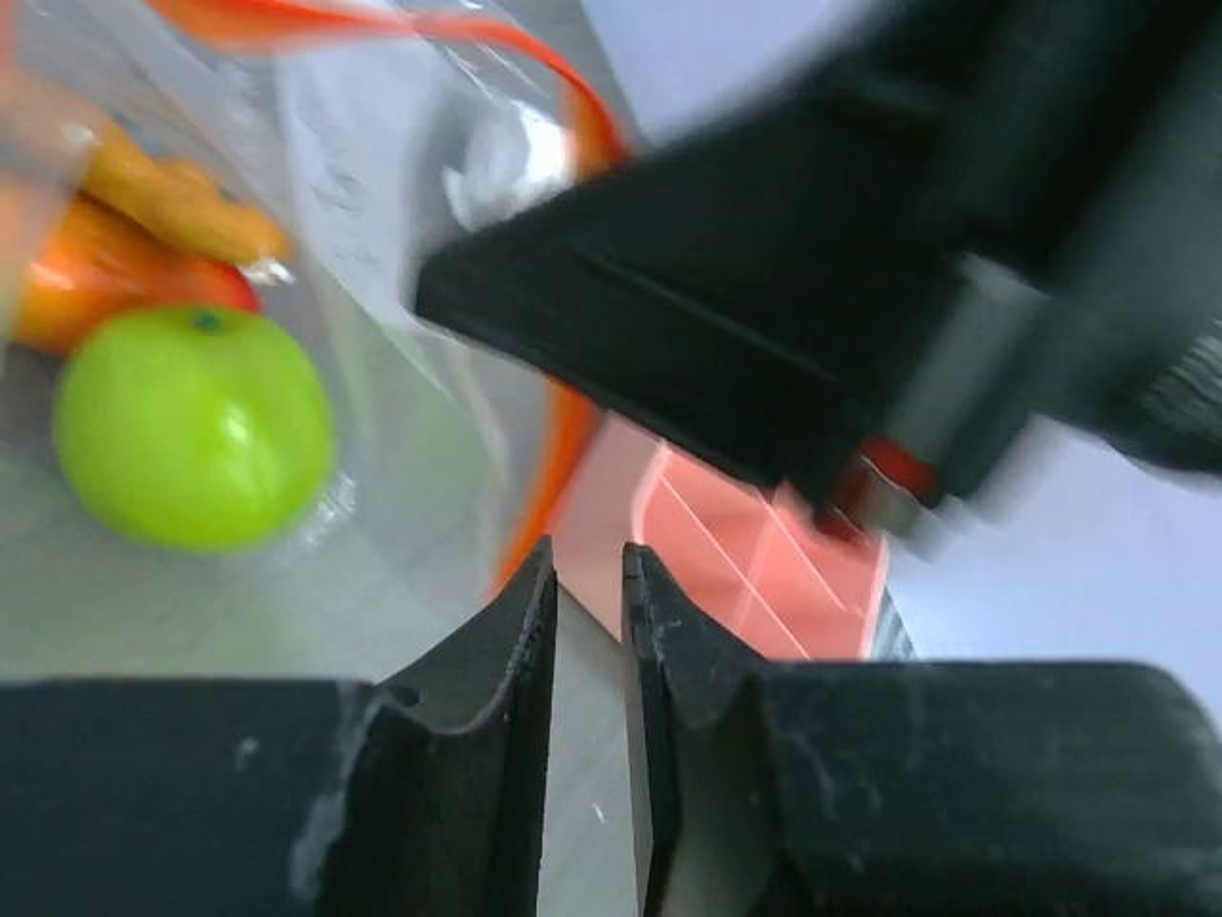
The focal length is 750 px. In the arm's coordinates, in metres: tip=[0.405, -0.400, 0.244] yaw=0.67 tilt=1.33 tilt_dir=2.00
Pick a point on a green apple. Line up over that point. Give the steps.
Green apple: at (193, 411)
Going straight down, the gripper lands at: (595, 554)
Gap right in the picture ~ -0.044 m
Gap up in the picture ~ 0.057 m
Picture right, in the arm's axes = (cos(yaw), sin(yaw)) = (cos(0.67), sin(0.67)) = (0.784, 0.621)
Picture up, in the arm's axes = (-sin(yaw), cos(yaw)) = (-0.621, 0.784)
Move = gap right * picture right + gap up * picture up = -0.044 * (0.784, 0.621) + 0.057 * (-0.621, 0.784) = (-0.070, 0.017) m
New position = tip + move = (0.405, -0.400) + (-0.070, 0.017) = (0.335, -0.383) m
Distance to move = sqrt((-0.070)**2 + 0.017**2) = 0.072 m
Lined up before the move (within 0.02 m)? 0.072 >= 0.02, so no
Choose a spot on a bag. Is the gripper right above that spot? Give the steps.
Bag: at (468, 457)
Going straight down, the gripper lands at: (595, 554)
Gap right in the picture ~ 0.116 m (as if seen from straight overhead; perspective puts the point's pixel left of the landing spot)
Gap up in the picture ~ 0.109 m
Picture right, in the arm's axes = (cos(yaw), sin(yaw)) = (cos(0.67), sin(0.67)) = (0.784, 0.621)
Picture up, in the arm's axes = (-sin(yaw), cos(yaw)) = (-0.621, 0.784)
Move = gap right * picture right + gap up * picture up = 0.116 * (0.784, 0.621) + 0.109 * (-0.621, 0.784) = (0.023, 0.157) m
New position = tip + move = (0.405, -0.400) + (0.023, 0.157) = (0.428, -0.243) m
Distance to move = sqrt(0.023**2 + 0.157**2) = 0.159 m
Lined up (within 0.02 m)? 0.159 >= 0.02, so no
